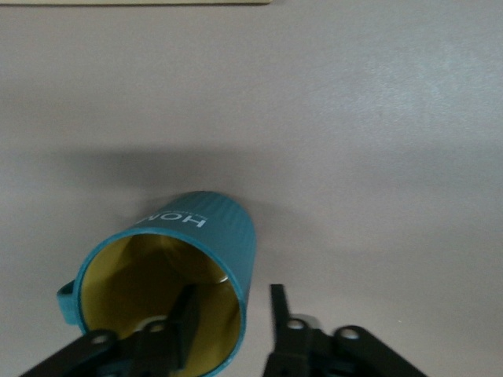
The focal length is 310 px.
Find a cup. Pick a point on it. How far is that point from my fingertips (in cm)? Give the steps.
Where the fingertips would meet: at (233, 300), depth ~ 16.4 cm
Cup: at (198, 241), depth ~ 12.6 cm
Ahead = object depth - fingertip depth = 12.6 - 16.4 = -3.8 cm
Right of the fingertips ~ -1.2 cm
Down from the fingertips ~ -3.8 cm
Distance = sqrt(ahead**2 + right**2 + down**2) = sqrt((-3.8)**2 + (-1.2)**2 + (-3.8)**2) = 5.5 cm
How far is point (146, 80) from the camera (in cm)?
21.0
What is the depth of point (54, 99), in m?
0.214
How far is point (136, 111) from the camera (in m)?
0.215
